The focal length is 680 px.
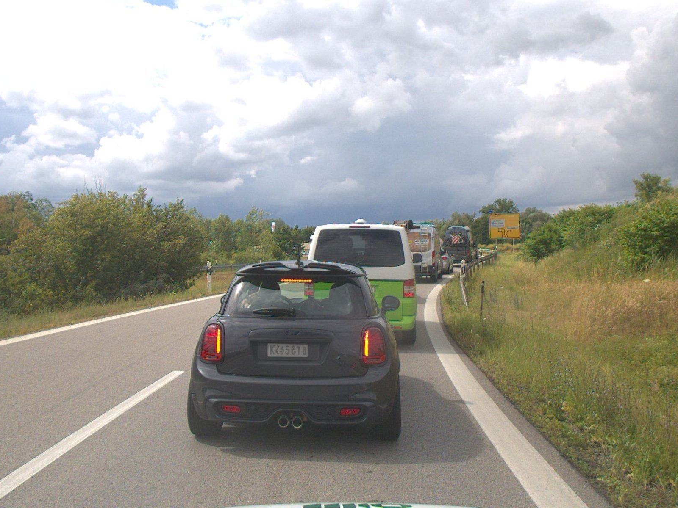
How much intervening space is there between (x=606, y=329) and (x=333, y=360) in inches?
384

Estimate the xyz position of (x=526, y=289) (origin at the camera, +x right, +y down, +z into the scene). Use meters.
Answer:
(6.16, 1.12, 22.58)

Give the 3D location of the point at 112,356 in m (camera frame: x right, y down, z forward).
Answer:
(-3.26, 1.41, 9.81)

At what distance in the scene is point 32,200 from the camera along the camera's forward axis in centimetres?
7629

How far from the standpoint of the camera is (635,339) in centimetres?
1157

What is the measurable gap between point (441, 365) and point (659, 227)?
690 inches

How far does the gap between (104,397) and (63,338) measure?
5.24m

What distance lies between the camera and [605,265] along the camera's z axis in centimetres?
2709

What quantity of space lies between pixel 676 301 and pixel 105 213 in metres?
21.7

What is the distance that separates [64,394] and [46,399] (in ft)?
0.95

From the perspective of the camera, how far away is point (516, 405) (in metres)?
7.05

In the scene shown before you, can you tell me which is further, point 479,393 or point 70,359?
point 70,359

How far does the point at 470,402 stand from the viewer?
7.07 m

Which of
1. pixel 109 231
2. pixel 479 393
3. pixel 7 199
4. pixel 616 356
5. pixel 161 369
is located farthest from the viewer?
pixel 7 199

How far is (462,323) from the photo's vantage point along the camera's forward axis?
522 inches

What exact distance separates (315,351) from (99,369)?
4.56m

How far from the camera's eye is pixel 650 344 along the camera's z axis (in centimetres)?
1075

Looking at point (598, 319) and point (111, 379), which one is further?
point (598, 319)

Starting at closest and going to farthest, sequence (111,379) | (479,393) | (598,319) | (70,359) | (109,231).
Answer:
(479,393), (111,379), (70,359), (598,319), (109,231)

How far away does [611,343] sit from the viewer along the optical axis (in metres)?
12.1

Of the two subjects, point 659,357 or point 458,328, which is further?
point 458,328

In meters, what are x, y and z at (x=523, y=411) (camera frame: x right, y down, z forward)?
(1.81, 1.47, 6.78)

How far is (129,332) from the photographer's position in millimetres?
12845
